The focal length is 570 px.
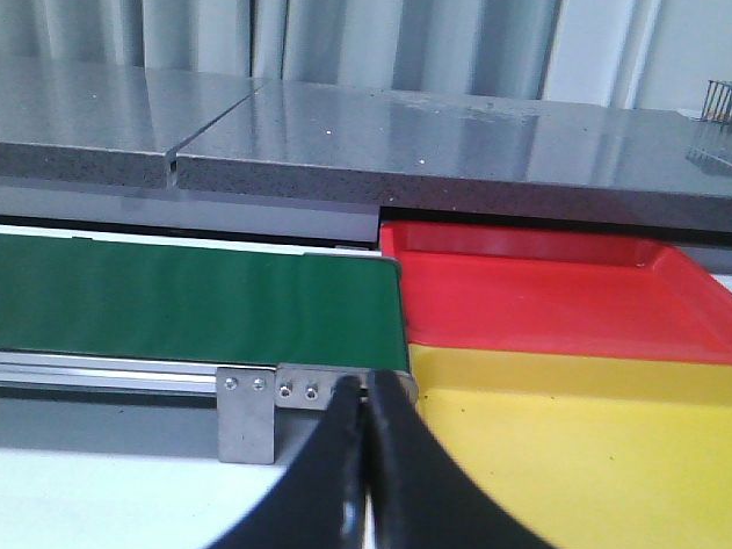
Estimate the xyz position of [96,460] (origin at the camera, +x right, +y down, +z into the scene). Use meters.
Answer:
(-0.160, 0.110, 0.343)

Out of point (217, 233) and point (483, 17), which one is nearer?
point (217, 233)

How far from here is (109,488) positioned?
32.6 centimetres

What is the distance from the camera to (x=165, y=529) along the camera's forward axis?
30.5 centimetres

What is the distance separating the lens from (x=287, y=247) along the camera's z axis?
2.084ft

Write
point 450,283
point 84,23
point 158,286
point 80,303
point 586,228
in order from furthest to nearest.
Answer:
1. point 84,23
2. point 586,228
3. point 450,283
4. point 158,286
5. point 80,303

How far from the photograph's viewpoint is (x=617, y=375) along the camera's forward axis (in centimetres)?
42.4

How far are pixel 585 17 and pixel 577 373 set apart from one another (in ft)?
3.270

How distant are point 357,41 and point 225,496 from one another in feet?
3.793

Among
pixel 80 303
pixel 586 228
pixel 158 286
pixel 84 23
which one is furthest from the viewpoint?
pixel 84 23

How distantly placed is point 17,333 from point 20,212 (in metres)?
0.365

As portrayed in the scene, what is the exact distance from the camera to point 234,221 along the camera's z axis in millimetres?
644

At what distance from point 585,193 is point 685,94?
0.784m

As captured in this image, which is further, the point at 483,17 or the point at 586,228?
the point at 483,17

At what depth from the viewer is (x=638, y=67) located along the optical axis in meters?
1.170

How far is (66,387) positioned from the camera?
1.075ft

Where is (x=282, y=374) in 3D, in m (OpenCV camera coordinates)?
(-0.047, 0.056, 0.322)

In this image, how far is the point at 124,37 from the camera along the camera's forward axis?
1.246m

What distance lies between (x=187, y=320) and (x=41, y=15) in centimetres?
126.3

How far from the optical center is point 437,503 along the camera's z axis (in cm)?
7.2

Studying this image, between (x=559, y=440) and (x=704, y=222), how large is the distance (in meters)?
0.363

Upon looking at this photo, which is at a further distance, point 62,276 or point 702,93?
point 702,93

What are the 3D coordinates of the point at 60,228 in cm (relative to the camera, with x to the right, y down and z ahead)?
(-34.3, -5.2, 64.4)
